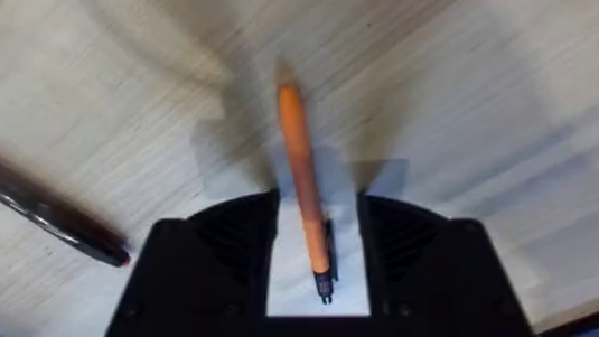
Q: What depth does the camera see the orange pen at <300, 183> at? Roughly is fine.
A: 191 mm
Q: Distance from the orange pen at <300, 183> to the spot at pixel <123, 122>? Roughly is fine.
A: 83 mm
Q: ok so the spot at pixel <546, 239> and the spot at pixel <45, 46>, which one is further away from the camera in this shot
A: the spot at pixel <546, 239>
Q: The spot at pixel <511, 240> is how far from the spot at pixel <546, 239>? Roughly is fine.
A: 21 mm
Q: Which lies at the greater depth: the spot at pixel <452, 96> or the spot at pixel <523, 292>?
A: the spot at pixel <523, 292>
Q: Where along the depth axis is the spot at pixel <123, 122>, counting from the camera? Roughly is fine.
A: 184 mm
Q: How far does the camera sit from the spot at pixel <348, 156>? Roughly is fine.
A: 195 mm
